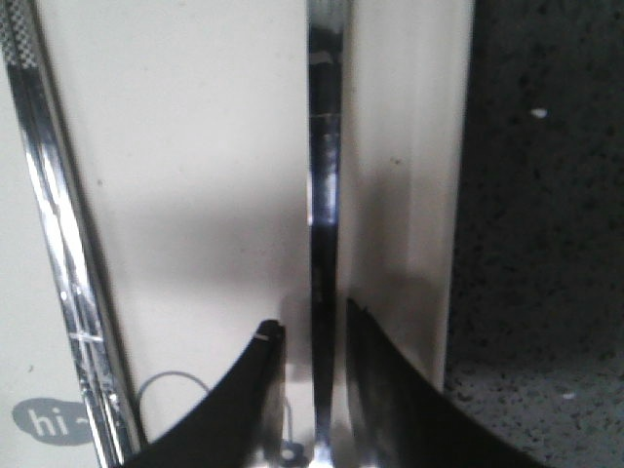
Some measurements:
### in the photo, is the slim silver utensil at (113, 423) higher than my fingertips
No.

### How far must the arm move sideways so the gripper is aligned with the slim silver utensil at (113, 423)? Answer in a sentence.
It's 62 mm left.

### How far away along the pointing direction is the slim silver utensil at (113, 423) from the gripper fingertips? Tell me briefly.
Around 17 mm to go.

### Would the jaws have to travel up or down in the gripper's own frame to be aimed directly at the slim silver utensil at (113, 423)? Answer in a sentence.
Move the gripper down.

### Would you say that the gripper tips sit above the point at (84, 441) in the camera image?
Yes.

